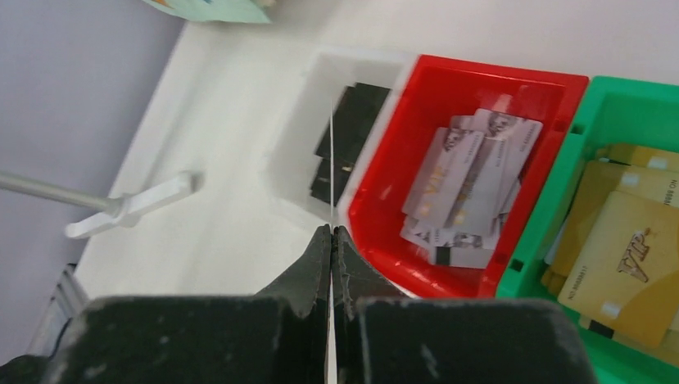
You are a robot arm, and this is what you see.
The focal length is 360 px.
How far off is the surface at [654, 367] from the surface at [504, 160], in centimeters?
16.0
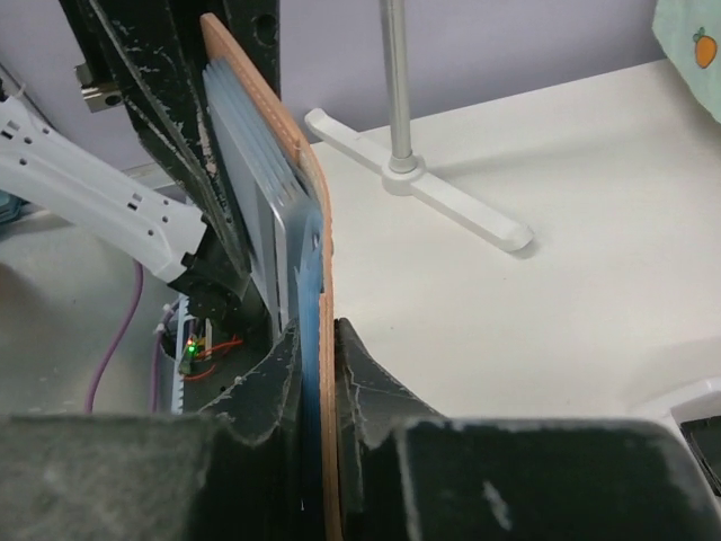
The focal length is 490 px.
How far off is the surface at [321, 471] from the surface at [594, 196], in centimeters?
58.5
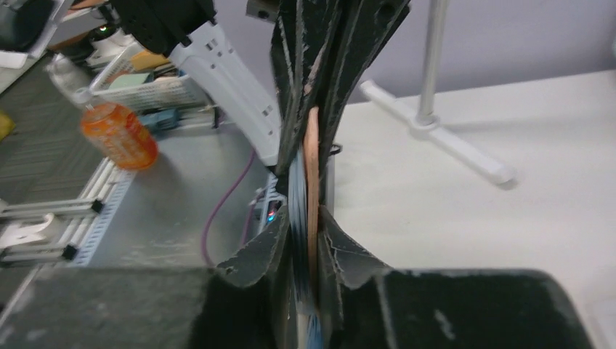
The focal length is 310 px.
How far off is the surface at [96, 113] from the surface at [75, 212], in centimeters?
22.0
